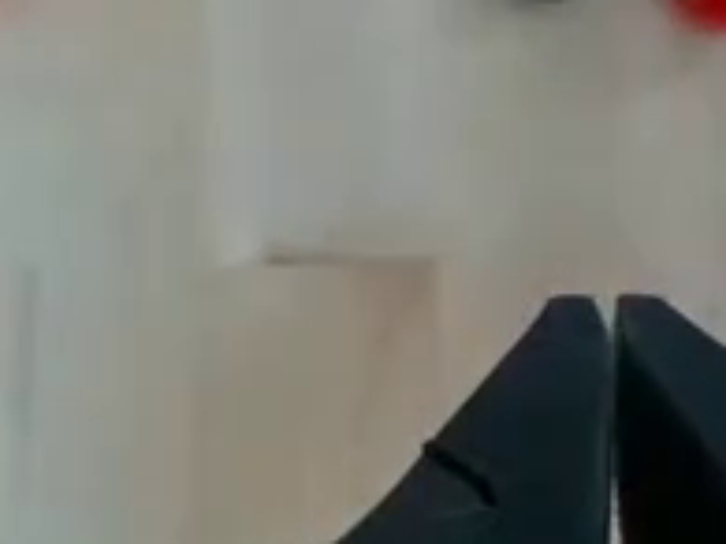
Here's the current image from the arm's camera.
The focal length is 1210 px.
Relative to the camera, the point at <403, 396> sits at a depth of 0.235m.
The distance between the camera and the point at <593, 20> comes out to 0.234m.
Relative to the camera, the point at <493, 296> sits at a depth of 0.234m.
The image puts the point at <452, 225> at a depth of 0.235m.
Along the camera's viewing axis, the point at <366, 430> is 0.235m out.
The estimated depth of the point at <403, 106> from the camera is 0.236m.
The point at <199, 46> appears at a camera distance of 0.239m.
